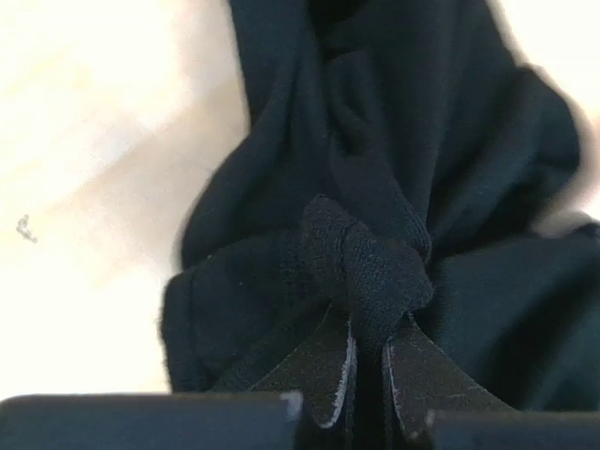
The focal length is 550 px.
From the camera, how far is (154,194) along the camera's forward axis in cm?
23.7

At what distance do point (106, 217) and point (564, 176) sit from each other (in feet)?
0.633

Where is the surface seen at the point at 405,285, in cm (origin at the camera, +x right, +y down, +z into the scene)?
(2.3, 1.3, 11.7)

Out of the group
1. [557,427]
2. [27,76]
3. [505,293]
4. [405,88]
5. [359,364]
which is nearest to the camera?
[557,427]

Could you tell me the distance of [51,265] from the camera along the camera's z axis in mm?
238

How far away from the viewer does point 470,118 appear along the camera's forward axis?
19.9 centimetres

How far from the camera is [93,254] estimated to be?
23.9cm

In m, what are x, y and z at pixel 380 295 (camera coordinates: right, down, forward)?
(0.017, 0.015, 0.115)

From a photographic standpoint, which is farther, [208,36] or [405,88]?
[208,36]

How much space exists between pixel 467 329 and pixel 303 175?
3.12 inches

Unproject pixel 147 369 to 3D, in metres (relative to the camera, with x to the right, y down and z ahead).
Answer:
(-0.066, 0.064, 0.252)

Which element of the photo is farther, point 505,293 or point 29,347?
point 29,347

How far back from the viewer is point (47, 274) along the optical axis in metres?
0.239

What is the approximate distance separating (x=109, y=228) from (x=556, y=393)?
182 millimetres

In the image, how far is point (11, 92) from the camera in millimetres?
223

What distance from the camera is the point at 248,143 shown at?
197 millimetres

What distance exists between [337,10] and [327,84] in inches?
1.59

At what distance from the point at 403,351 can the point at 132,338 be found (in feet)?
0.589

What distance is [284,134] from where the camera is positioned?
19.6cm

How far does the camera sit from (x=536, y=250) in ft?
0.523

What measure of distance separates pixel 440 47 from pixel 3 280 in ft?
0.636

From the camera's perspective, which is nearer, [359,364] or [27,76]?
[359,364]

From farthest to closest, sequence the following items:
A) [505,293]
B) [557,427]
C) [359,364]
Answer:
[505,293], [359,364], [557,427]
